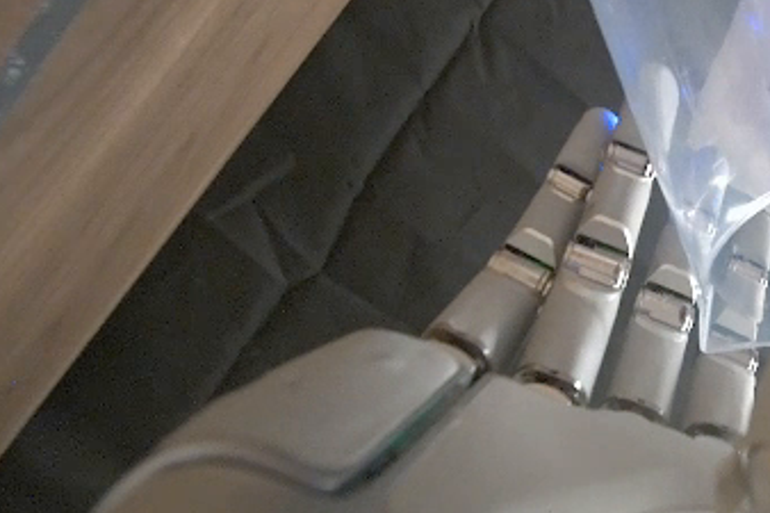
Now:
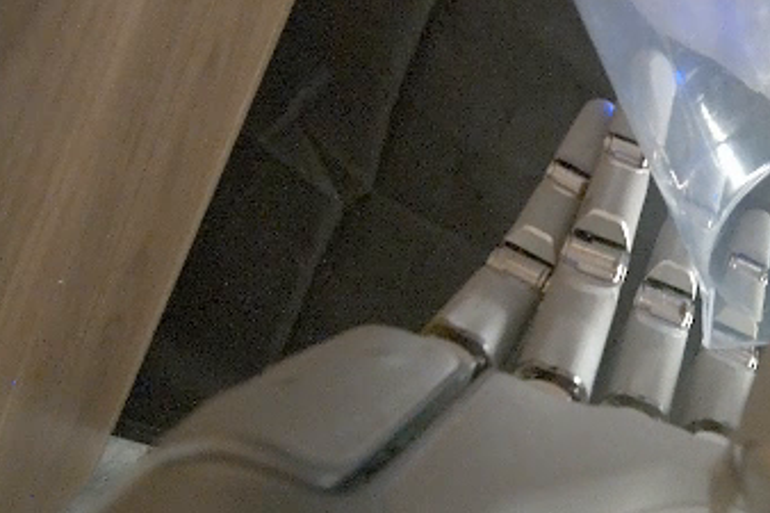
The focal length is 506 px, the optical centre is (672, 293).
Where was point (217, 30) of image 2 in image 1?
[201, 118]
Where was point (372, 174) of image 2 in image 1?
[322, 258]
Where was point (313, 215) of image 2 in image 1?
[251, 294]
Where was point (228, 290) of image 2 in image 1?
[137, 367]
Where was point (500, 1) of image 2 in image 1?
[473, 116]
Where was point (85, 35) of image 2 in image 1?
[89, 119]
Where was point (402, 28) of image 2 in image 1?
[376, 129]
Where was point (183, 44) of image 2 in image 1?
[168, 129]
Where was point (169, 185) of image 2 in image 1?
[110, 256]
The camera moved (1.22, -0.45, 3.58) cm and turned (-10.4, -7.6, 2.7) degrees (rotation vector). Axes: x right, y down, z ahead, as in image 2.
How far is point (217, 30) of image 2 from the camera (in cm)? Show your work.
In image 1: (201, 118)
Lens distortion: small, but non-square pixels can throw off triangulation
Estimated depth ≈ 33.0 cm
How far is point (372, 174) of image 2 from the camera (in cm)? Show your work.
In image 1: (322, 258)
Lens distortion: small, but non-square pixels can throw off triangulation
Estimated depth ≈ 49.5 cm
